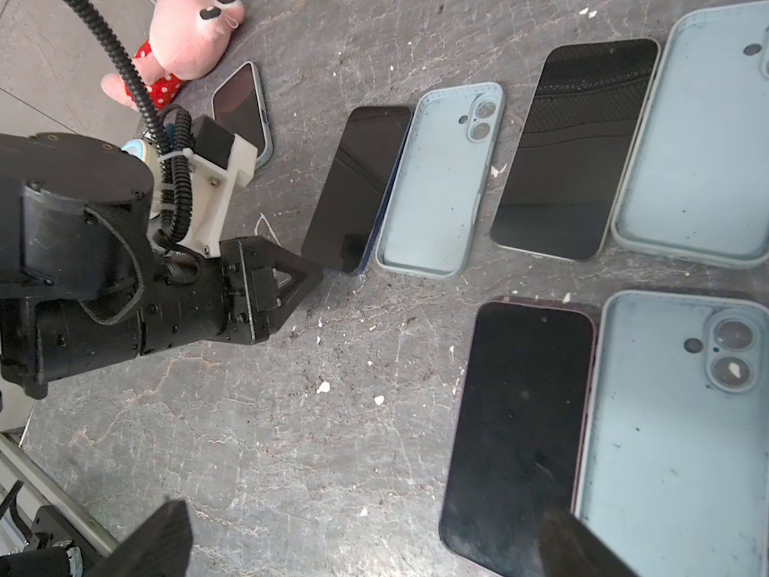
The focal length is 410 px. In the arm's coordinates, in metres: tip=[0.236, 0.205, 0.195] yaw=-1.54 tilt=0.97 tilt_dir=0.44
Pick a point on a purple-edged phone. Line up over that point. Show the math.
Purple-edged phone: pixel (520, 440)
Spot straight below the gripper: (516, 488)
Gap right in the picture ≈ 0.006 m
Gap up in the picture ≈ 0.024 m
Picture right, in the arm's axes = (cos(yaw), sin(yaw)) = (cos(-1.54), sin(-1.54)) = (0.031, -1.000)
Picture up, in the arm's axes = (-sin(yaw), cos(yaw)) = (1.000, 0.031)
Move = gap right × picture right + gap up × picture up = 0.006 × (0.031, -1.000) + 0.024 × (1.000, 0.031) = (0.024, -0.005) m
Target = tip + move = (0.236, 0.205) + (0.024, -0.005) = (0.260, 0.200) m
Distance to move = √(0.024² + (-0.005)²) = 0.025 m
Lined up already (within 0.02 m)? 0.025 ≥ 0.02, so no
